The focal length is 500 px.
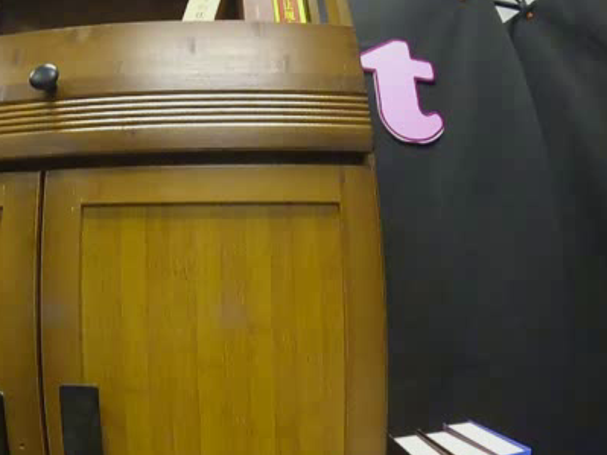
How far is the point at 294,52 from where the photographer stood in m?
0.423

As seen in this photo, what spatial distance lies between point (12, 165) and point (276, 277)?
0.247 m

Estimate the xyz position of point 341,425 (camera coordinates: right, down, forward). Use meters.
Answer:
(0.036, 0.179, 0.364)

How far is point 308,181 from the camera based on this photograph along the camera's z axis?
1.297 feet

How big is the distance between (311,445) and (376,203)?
0.752ft

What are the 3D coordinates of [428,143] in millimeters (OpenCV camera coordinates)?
(273, -204, 1019)

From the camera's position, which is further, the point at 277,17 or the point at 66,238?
the point at 277,17

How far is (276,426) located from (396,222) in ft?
2.208

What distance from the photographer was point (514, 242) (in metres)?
1.012

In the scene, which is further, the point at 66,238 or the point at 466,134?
the point at 466,134

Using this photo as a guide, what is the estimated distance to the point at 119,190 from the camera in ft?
1.203

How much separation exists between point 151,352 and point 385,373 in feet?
0.614

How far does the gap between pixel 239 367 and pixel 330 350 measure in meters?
0.073

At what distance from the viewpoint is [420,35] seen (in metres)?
1.092

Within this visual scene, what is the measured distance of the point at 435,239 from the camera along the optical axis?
38.43 inches

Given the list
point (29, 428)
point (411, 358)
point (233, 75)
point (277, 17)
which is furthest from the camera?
point (411, 358)

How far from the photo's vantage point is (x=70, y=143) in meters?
0.360

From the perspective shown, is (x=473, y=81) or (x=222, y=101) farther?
(x=473, y=81)

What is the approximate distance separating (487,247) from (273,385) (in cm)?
76.7

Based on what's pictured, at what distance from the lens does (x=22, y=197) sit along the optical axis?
349mm

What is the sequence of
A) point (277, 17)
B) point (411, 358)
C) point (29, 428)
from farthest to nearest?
point (411, 358) → point (277, 17) → point (29, 428)

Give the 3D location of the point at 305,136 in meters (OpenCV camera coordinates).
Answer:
(0.003, -0.085, 0.398)

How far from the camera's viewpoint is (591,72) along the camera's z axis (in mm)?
1011
